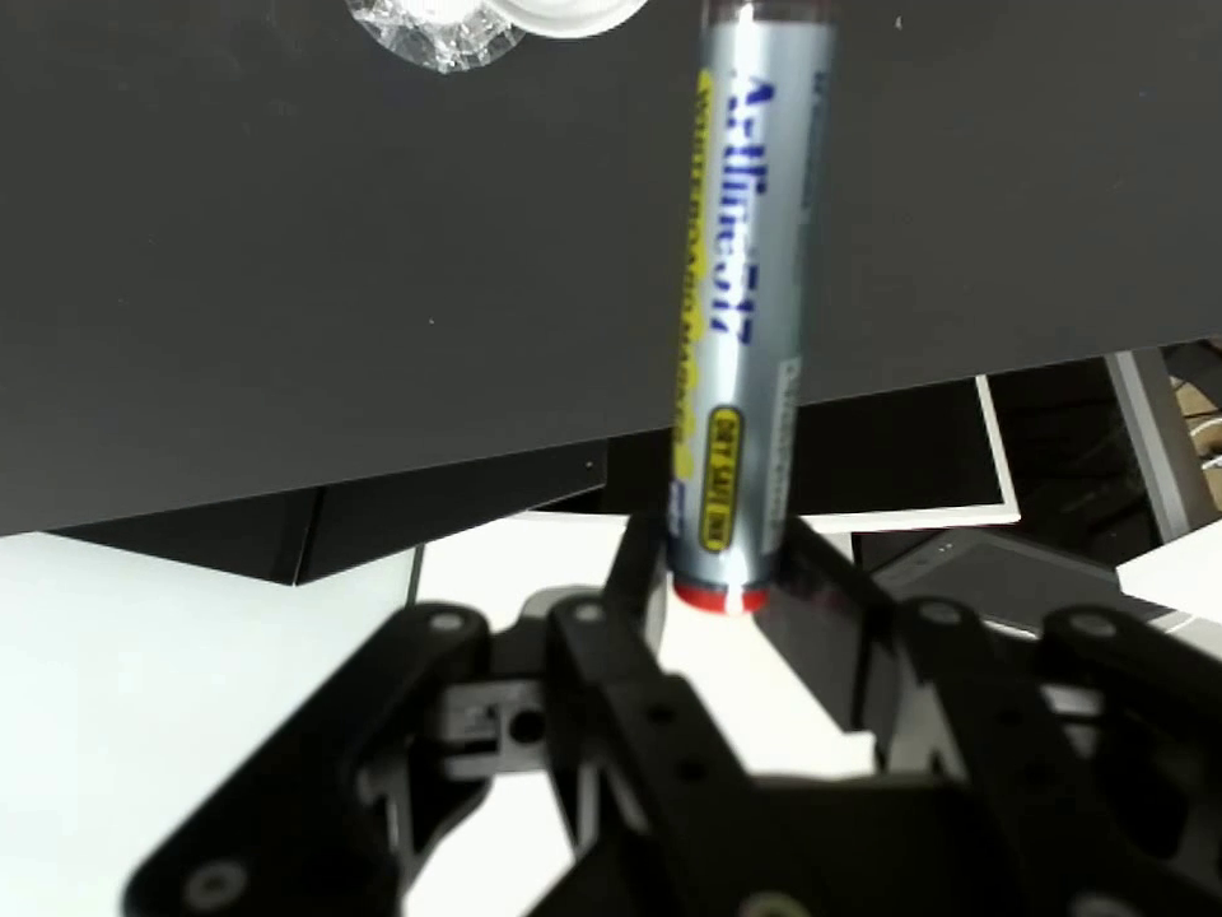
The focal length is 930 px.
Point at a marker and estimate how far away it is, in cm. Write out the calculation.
Pixel: (752, 396)
Edge pixels: (683, 298), (804, 308)
Apparent span = sqrt((804 - 683)^2 + (308 - 298)^2) = 121 px
True span ≈ 1.8 cm
Distance from the camera = focal length * true span / apparent span = 930 * 1.8 / 121 = 13.8 cm
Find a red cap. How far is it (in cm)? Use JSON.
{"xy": [746, 606], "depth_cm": 15.7}
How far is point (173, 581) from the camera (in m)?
1.10
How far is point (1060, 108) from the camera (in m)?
0.37
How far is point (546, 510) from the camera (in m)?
1.17
